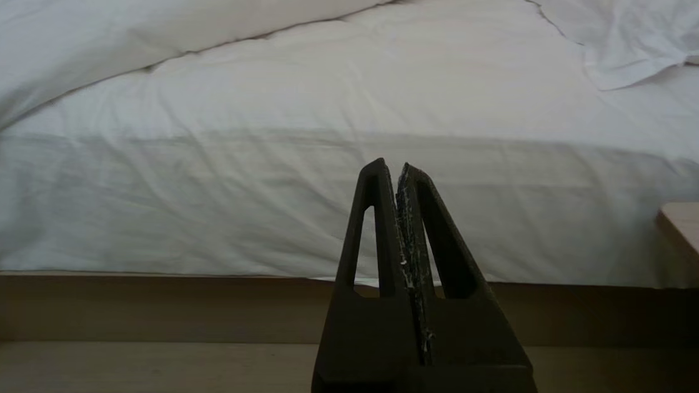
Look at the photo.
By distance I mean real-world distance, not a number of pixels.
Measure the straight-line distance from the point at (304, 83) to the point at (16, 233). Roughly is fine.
45 cm
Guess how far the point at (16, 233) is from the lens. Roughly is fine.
58 cm
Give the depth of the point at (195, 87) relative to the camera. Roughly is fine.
53 cm
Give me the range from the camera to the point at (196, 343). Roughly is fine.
85 cm
